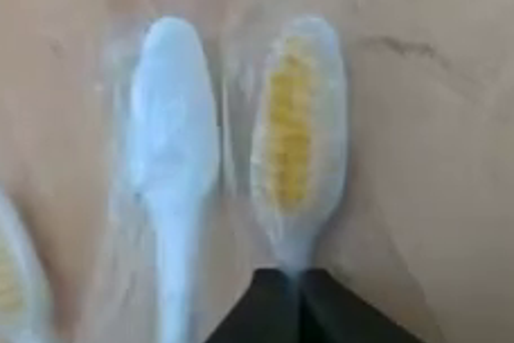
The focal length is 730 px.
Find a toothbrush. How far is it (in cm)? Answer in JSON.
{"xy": [298, 136], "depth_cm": 9.9}
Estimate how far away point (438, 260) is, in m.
0.090
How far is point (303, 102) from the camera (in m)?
0.098
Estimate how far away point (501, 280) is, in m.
0.086
